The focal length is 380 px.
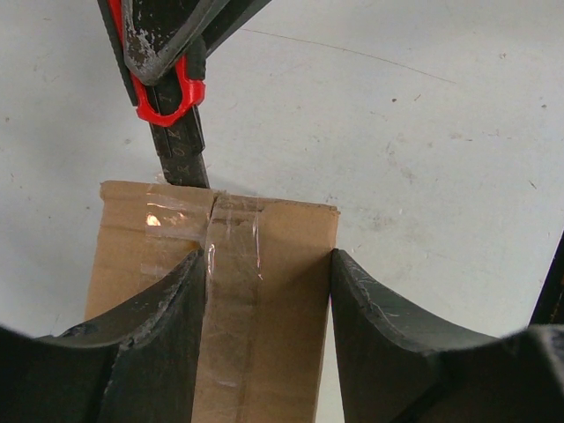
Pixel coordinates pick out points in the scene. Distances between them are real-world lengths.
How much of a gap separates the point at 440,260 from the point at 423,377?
21.3cm

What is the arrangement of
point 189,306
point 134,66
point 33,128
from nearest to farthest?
1. point 189,306
2. point 134,66
3. point 33,128

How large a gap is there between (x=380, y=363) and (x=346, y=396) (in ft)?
0.14

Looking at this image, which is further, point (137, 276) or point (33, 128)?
point (33, 128)

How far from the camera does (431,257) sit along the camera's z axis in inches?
9.90

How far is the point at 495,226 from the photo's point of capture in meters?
0.25

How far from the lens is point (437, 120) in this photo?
0.873ft

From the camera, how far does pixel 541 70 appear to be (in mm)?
258

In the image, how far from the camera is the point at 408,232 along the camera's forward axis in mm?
257

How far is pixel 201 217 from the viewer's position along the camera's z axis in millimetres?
150

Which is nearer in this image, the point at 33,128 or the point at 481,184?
the point at 481,184

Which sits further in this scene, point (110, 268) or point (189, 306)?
point (110, 268)

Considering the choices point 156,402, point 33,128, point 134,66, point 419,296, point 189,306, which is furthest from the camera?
point 33,128

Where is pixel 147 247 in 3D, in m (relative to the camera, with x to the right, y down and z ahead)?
(-0.054, 0.014, 0.151)

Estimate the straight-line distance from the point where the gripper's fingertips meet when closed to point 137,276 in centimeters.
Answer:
5.4

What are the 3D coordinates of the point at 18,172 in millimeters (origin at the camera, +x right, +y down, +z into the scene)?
(-238, -35, 336)

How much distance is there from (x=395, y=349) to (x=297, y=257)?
0.08 meters

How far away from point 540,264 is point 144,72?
0.25m

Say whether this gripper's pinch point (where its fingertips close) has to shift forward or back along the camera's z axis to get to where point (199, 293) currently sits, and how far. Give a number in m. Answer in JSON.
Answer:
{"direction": "back", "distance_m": 0.026}

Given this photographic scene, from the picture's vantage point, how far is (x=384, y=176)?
0.876 ft

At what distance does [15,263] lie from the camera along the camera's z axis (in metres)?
0.32

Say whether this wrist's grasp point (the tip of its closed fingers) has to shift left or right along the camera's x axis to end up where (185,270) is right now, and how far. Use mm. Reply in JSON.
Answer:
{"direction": "left", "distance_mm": 26}

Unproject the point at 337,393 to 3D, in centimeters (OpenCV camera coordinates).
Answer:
(3.6, 12.0, 24.9)

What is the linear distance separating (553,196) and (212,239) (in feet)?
0.73

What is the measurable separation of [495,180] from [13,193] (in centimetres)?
39.1

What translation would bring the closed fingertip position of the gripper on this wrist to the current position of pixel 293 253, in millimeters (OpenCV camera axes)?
(9, -2, -3)

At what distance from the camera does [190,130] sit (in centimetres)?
14.7
